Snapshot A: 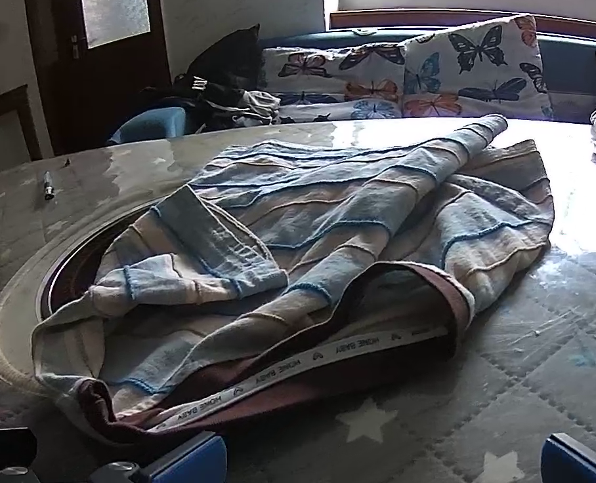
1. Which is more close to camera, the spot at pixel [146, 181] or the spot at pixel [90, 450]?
the spot at pixel [90, 450]
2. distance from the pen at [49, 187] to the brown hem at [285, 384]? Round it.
about 0.51 m
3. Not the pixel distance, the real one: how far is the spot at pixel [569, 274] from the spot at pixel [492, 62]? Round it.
about 1.77 m
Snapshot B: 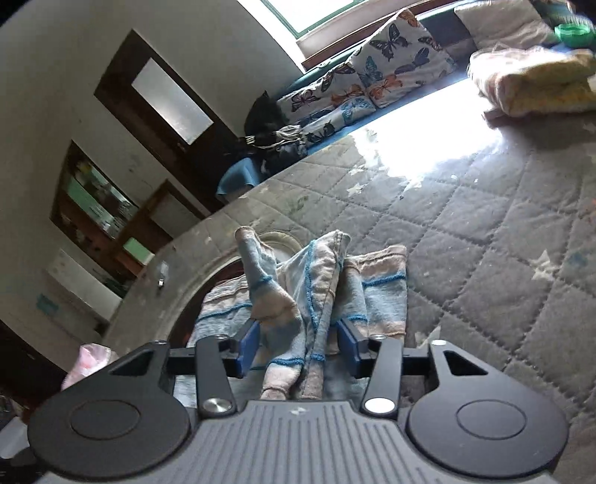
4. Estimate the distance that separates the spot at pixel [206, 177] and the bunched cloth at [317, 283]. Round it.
about 2.88 m
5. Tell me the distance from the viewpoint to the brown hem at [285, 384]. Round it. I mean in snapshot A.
about 0.18 m
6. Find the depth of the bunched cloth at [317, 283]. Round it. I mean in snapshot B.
about 0.16 m
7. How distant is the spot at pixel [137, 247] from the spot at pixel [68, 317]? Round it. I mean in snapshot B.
about 1.89 m
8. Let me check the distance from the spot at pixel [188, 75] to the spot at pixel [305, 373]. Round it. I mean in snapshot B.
about 2.42 m
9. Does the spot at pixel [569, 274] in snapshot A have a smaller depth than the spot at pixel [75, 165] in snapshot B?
yep
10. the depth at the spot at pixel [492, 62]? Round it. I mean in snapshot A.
about 1.75 m
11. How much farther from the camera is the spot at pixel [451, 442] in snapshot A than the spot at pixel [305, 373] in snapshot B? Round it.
0.04 m
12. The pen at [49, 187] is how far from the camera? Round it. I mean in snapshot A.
about 0.56 m
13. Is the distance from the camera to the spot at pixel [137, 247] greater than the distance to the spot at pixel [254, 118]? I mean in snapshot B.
yep
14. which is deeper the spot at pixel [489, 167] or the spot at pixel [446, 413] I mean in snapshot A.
the spot at pixel [489, 167]
